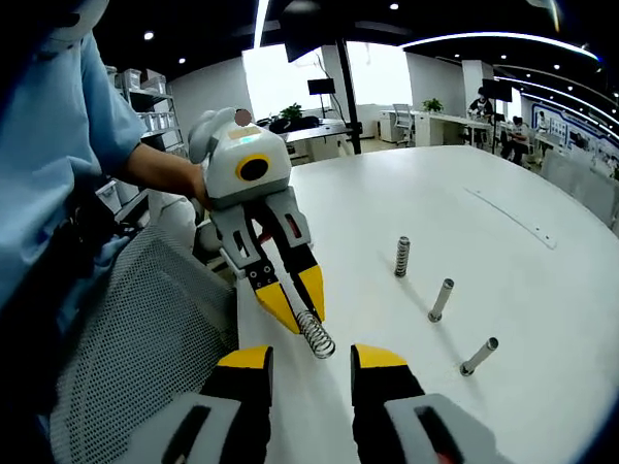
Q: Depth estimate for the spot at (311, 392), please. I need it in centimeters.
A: approximately 16.4 cm
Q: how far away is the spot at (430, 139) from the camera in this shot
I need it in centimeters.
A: approximately 302.8 cm
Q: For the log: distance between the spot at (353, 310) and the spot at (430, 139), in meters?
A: approximately 3.805 m
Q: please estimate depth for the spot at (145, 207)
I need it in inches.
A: approximately 66.7 in
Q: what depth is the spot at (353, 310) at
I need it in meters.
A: approximately 0.240 m
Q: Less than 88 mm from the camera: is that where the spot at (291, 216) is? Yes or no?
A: no
